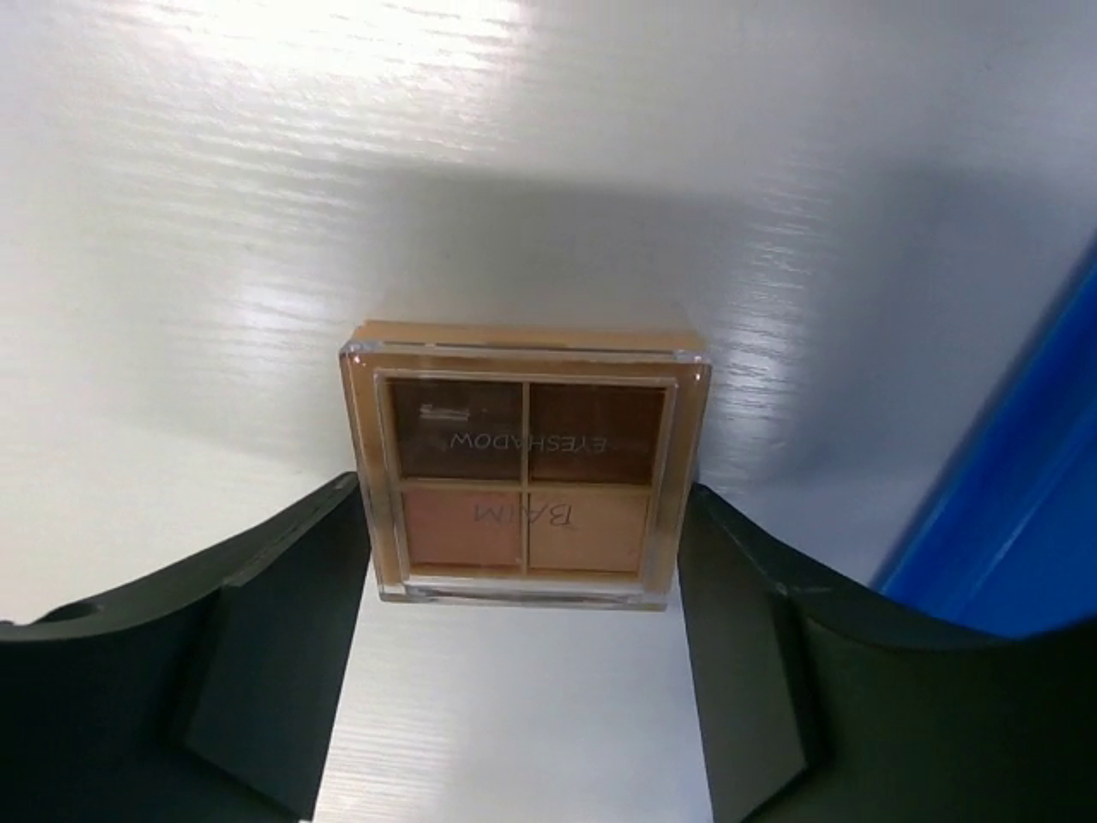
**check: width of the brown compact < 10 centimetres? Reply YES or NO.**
YES.

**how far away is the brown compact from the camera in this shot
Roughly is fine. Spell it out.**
Thirteen centimetres.

